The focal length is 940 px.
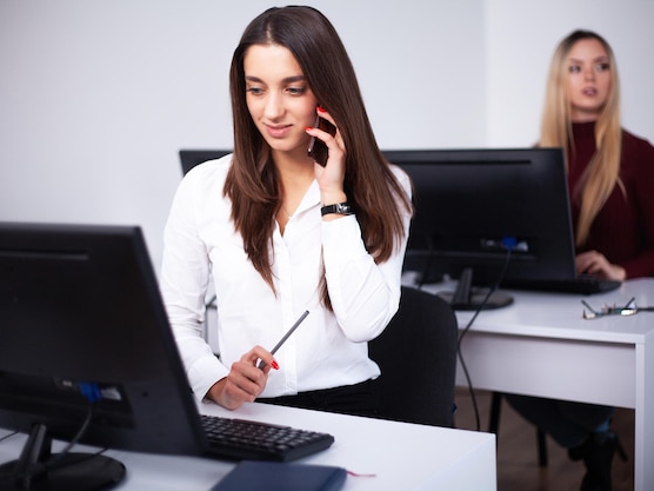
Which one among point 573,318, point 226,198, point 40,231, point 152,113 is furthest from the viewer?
point 152,113

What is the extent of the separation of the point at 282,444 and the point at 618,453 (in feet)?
7.17

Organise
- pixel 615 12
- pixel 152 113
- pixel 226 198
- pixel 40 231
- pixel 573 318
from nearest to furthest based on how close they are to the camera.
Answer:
1. pixel 40 231
2. pixel 226 198
3. pixel 573 318
4. pixel 152 113
5. pixel 615 12

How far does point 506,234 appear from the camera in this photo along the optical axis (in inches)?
93.6

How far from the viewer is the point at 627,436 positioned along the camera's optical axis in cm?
346

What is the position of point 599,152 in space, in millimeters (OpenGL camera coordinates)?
(879, 300, -3034)

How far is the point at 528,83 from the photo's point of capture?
4.99m

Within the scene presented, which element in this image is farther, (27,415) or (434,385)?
(434,385)

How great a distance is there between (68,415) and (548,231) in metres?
1.42

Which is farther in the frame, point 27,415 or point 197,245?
point 197,245

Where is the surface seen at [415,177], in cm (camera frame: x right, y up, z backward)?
(23, 18, -243)

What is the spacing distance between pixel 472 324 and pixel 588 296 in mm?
421

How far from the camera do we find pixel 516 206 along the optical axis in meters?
2.31

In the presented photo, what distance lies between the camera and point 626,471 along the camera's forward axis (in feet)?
10.0

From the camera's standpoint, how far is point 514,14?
16.3 feet

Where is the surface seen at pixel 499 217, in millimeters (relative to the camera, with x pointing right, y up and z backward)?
(431, 71, -2352)

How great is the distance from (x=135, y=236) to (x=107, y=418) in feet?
1.01

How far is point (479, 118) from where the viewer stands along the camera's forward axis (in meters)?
4.99

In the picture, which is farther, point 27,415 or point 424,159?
point 424,159

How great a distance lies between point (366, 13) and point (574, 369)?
6.91 ft

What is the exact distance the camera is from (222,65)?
3.13 meters

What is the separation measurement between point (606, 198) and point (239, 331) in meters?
1.60

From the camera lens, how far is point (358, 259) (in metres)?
1.69
